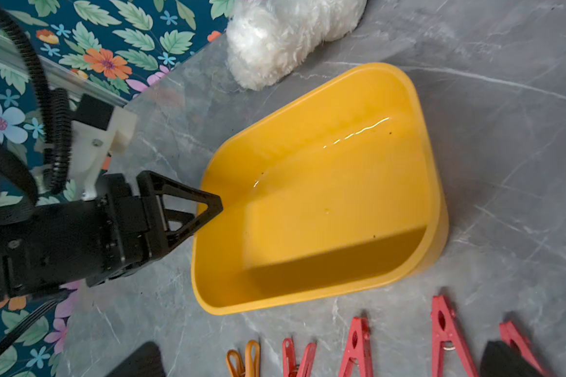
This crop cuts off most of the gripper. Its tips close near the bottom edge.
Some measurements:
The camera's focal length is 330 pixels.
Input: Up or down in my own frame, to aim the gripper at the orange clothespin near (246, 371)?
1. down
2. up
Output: 1
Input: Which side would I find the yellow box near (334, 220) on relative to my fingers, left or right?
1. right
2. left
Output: 1
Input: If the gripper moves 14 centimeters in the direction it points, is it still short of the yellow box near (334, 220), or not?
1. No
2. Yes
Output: 2
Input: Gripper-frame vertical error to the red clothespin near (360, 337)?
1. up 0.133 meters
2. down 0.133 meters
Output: 2
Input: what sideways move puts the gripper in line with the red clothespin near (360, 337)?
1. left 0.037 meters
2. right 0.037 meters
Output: 2
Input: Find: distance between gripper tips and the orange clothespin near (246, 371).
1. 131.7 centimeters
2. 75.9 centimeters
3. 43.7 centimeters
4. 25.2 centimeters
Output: 4
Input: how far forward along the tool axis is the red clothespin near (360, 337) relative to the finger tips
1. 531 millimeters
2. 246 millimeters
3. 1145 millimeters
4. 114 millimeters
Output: 4
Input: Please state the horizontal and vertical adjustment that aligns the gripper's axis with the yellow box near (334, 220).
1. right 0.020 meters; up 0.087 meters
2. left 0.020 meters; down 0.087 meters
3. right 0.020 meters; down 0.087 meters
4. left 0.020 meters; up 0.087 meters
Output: 3
